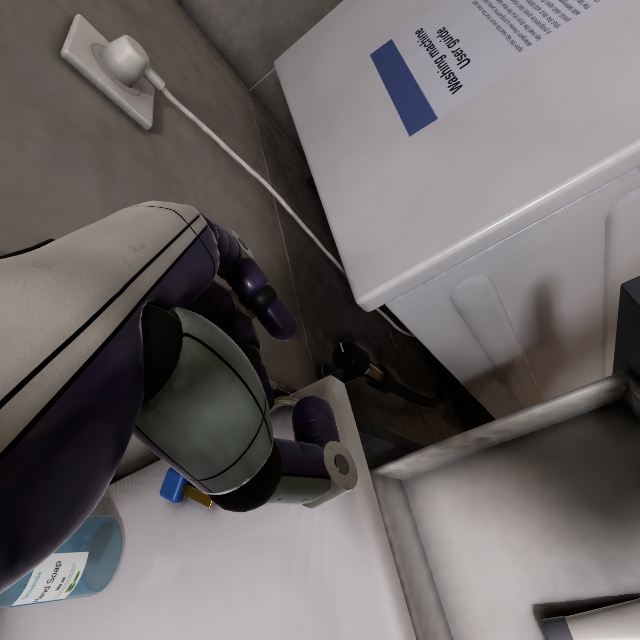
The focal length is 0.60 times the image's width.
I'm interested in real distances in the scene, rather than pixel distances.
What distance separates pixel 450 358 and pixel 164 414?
540 mm

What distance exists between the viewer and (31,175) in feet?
0.78

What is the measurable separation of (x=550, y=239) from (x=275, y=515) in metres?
0.36

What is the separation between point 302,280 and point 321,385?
265 mm

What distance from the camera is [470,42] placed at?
0.47 m

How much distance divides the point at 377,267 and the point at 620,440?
1.044 ft

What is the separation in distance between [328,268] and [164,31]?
1.392 ft

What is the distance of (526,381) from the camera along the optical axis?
2.341ft

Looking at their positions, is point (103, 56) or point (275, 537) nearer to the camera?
point (275, 537)

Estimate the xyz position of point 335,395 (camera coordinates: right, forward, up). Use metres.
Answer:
(0.012, 0.308, -0.059)

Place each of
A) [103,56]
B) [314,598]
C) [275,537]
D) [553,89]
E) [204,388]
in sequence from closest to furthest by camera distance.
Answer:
1. [204,388]
2. [314,598]
3. [275,537]
4. [103,56]
5. [553,89]

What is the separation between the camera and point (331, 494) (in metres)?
0.13

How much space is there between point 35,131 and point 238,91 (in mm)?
597

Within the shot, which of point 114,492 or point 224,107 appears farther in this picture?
point 224,107

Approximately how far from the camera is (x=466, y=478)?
0.48 meters

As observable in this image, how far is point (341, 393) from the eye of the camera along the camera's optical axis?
1.034ft

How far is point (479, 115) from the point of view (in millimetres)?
421

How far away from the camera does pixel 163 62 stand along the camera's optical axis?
1.655 ft

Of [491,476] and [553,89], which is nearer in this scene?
[553,89]

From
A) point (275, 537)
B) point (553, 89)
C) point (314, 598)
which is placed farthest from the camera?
point (553, 89)

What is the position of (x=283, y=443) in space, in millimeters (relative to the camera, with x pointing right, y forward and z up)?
(-11, 116, -37)

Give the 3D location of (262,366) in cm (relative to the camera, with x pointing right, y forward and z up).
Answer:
(-2.2, 15.0, -1.8)

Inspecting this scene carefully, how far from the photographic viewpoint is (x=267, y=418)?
0.327 feet
